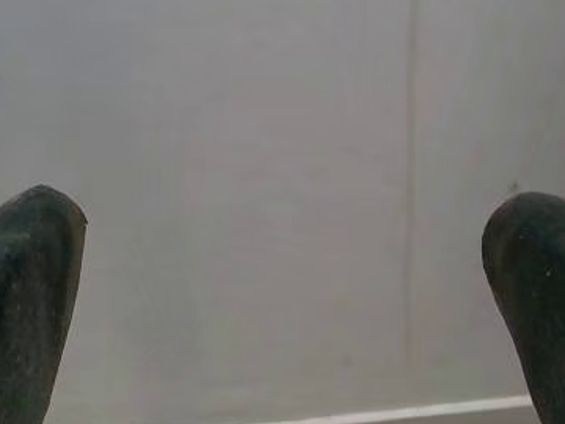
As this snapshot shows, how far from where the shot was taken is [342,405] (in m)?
0.983

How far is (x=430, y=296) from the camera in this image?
2.900 ft

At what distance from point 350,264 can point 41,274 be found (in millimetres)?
777

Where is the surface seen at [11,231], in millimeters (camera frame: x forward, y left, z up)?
(78, 34, -2)

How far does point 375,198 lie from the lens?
805 millimetres

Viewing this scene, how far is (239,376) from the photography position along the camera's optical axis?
0.927 metres

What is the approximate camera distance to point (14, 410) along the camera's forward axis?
72mm

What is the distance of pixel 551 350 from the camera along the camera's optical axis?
8.6 centimetres

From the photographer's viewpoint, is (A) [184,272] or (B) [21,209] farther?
(A) [184,272]

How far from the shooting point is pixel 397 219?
82.2 centimetres

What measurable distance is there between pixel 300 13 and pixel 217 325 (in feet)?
1.415

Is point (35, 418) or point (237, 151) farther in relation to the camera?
point (237, 151)

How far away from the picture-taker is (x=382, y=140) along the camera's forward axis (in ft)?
2.519

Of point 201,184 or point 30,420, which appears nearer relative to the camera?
point 30,420

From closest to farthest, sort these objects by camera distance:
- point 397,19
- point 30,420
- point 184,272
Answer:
point 30,420
point 397,19
point 184,272

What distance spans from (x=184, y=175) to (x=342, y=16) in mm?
260

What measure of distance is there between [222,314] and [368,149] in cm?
29.6

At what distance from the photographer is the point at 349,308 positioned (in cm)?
88.1

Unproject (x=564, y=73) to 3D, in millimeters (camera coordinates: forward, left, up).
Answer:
(753, -323, 161)

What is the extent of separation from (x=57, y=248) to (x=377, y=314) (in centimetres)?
83.2

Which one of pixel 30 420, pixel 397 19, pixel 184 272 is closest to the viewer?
pixel 30 420

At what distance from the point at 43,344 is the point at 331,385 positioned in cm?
91.3

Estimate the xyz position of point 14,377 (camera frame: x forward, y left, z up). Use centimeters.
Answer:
(7.1, 3.1, -1.9)
